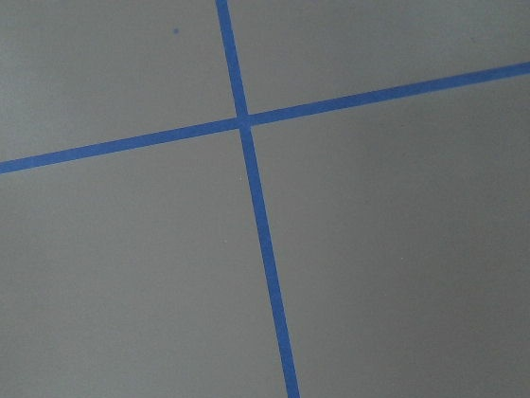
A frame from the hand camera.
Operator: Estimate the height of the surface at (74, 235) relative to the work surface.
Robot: 0.000 meters
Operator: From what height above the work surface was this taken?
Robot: 0.377 meters
